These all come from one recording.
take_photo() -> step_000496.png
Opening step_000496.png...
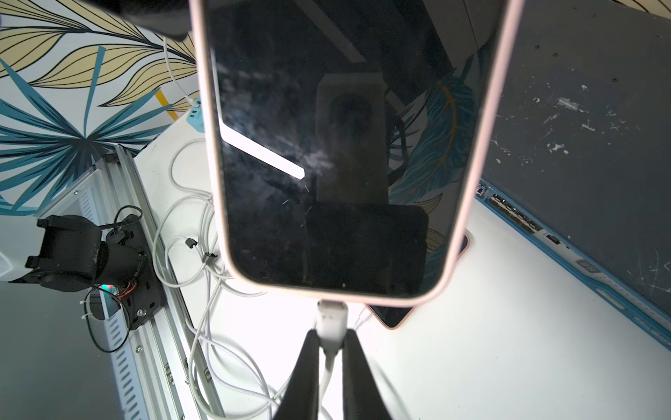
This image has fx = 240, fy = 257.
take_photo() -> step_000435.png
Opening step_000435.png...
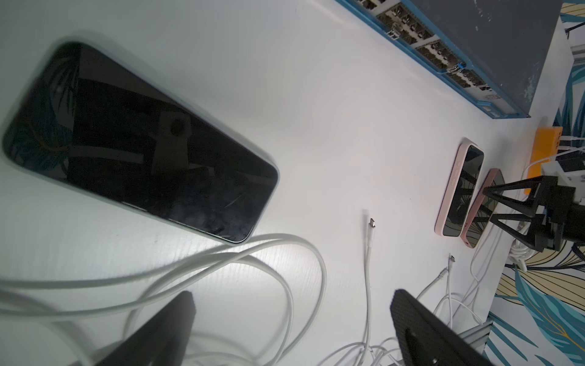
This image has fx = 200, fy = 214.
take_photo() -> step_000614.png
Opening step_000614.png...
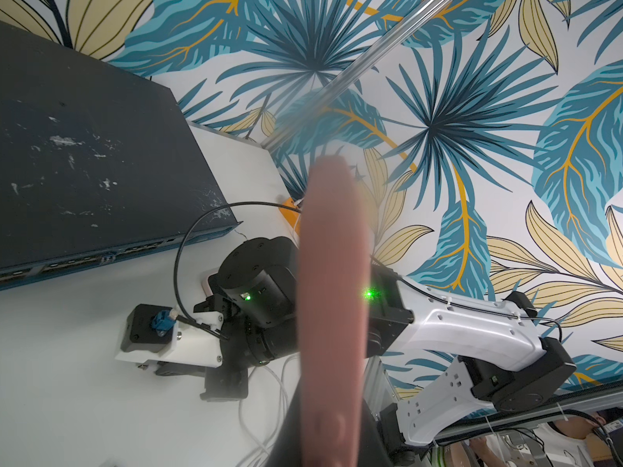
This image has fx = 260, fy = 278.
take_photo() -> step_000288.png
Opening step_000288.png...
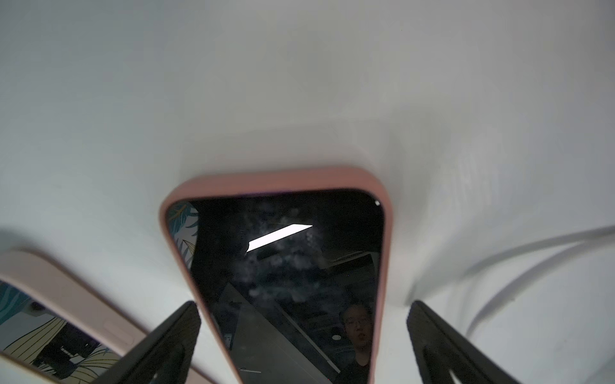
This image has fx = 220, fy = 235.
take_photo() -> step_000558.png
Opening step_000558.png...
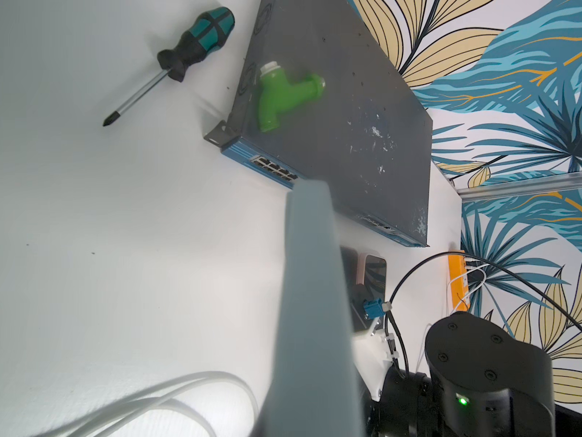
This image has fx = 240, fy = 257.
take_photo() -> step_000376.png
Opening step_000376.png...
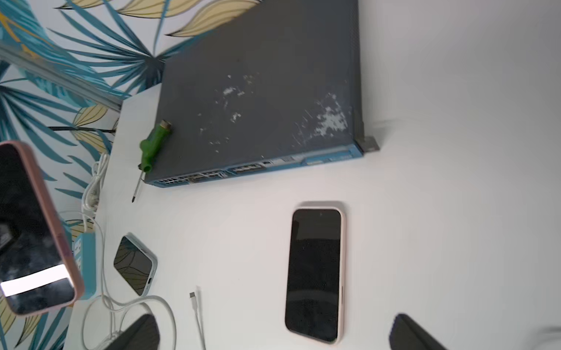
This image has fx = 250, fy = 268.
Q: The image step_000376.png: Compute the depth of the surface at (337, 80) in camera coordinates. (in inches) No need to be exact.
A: 13 in
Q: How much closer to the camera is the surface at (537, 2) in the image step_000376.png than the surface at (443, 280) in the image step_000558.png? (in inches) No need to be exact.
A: 15 in
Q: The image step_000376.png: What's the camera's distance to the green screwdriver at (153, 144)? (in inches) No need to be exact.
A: 19 in
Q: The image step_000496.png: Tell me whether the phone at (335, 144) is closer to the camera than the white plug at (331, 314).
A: yes
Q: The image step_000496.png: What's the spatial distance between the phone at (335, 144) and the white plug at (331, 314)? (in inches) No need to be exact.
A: 2 in
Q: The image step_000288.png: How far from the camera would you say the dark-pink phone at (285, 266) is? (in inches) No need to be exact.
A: 3 in
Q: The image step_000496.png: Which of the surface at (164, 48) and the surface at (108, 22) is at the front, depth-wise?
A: the surface at (108, 22)
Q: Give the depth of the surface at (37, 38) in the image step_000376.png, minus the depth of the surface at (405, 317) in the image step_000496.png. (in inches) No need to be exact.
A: 12 in
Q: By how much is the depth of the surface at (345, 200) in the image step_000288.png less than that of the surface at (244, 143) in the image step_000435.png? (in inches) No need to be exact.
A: 4 in
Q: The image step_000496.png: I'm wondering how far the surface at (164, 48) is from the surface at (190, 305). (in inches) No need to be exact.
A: 19 in
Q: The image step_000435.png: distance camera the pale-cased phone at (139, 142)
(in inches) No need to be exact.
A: 5 in
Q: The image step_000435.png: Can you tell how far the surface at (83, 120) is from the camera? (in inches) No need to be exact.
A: 5 in
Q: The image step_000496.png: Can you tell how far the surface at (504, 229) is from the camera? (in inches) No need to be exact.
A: 12 in
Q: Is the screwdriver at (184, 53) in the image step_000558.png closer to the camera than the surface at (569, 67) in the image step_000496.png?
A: yes
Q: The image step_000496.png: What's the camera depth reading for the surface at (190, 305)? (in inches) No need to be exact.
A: 15 in
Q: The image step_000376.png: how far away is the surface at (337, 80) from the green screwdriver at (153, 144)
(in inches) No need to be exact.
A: 15 in
